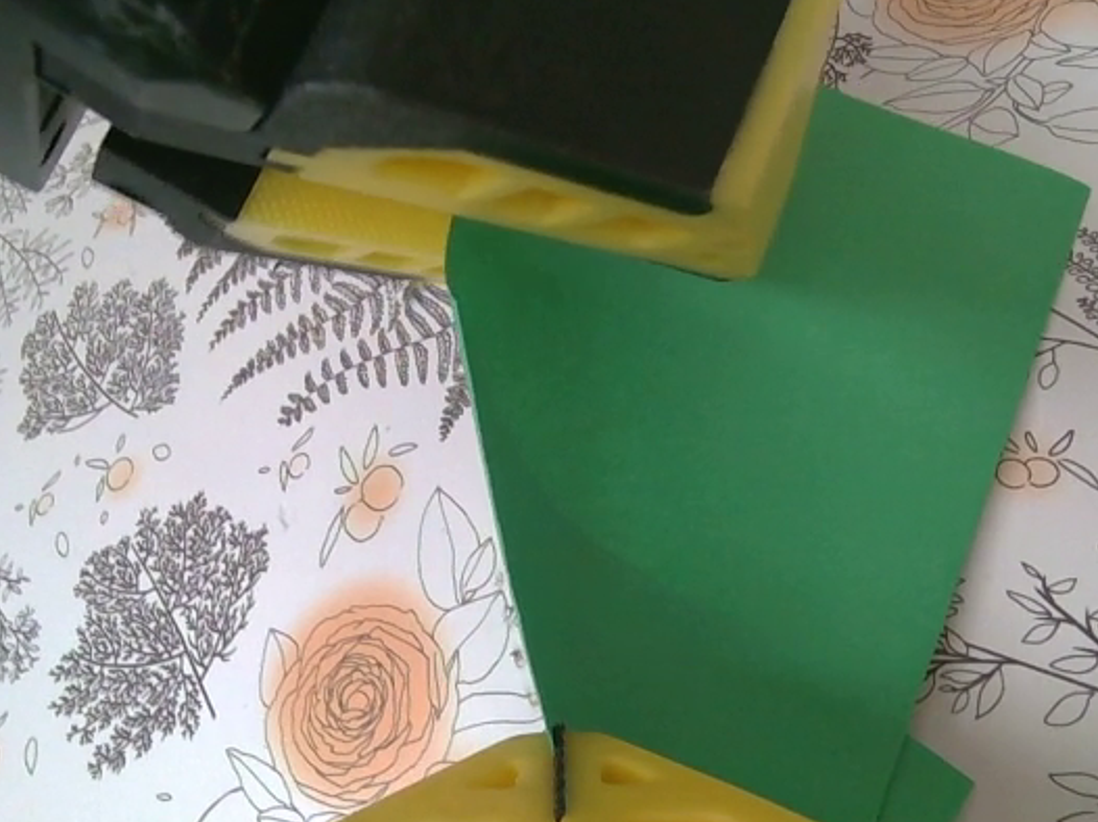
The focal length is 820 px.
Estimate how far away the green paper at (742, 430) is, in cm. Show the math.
Actual size: about 8.5 cm
Edges: (463, 336), (979, 511)
Size in pixels = sqrt((979 - 463)^2 + (511 - 336)^2) = 545 px
Distance = focal length * actual size / size in pixels = 820 * 8.5 / 545 = 12.8 cm
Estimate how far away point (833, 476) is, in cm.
12.5
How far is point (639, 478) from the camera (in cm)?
12.6
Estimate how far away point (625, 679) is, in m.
0.118
